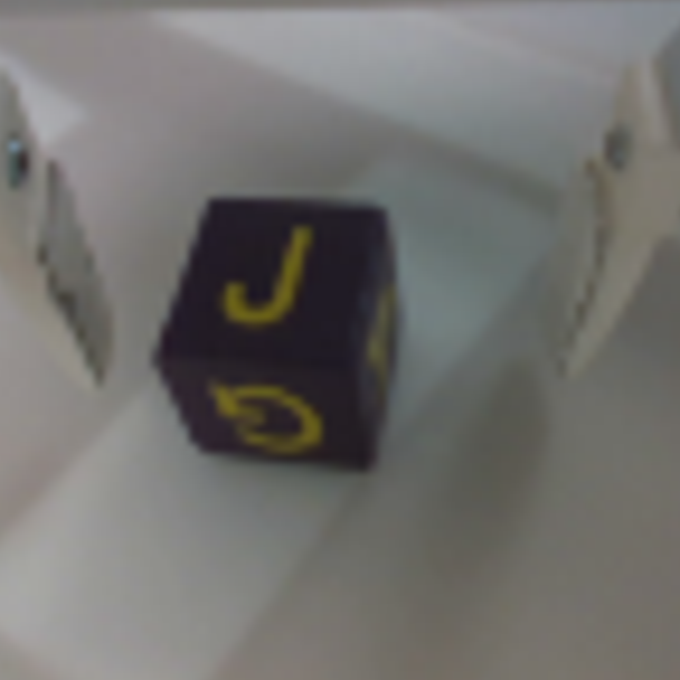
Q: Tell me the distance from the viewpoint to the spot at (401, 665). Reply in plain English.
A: The camera is separated from the spot at (401, 665) by 16.0 cm.
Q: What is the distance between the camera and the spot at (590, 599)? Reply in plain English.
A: The range from the camera to the spot at (590, 599) is 16.4 cm.
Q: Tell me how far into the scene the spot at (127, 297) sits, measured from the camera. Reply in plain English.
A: The spot at (127, 297) appears at a camera distance of 21.7 cm.
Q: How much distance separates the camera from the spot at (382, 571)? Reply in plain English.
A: The spot at (382, 571) has a depth from the camera of 17.1 cm.
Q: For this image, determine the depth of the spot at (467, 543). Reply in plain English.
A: The spot at (467, 543) is at a depth of 17.3 cm.
